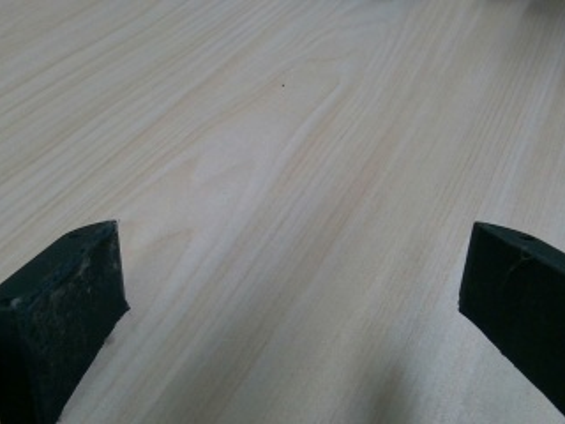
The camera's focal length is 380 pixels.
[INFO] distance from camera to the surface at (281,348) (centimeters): 12
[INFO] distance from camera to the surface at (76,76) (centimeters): 20
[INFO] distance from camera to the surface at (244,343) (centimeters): 12
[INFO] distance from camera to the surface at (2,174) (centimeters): 16
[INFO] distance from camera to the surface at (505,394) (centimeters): 12
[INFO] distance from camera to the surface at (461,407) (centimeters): 11
